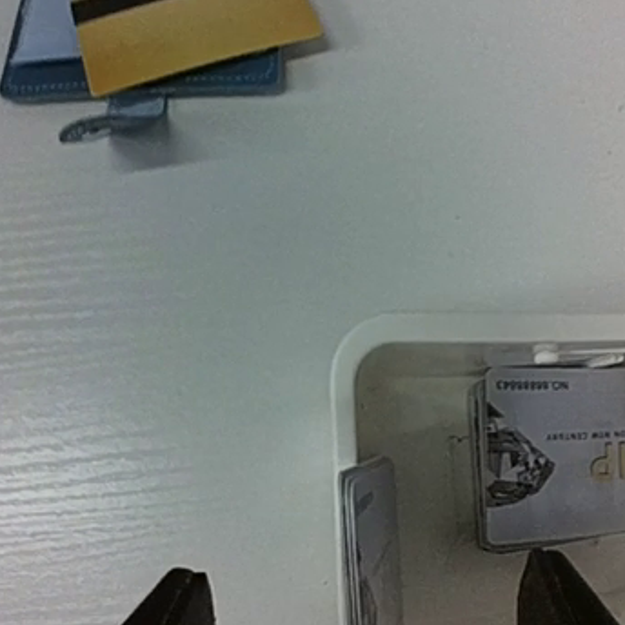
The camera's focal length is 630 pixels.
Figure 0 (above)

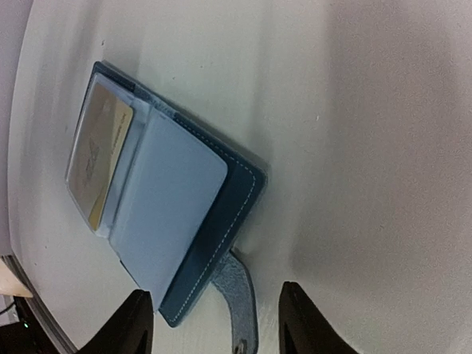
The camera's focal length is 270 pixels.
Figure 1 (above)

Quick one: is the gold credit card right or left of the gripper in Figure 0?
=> left
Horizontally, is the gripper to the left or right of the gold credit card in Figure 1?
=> right
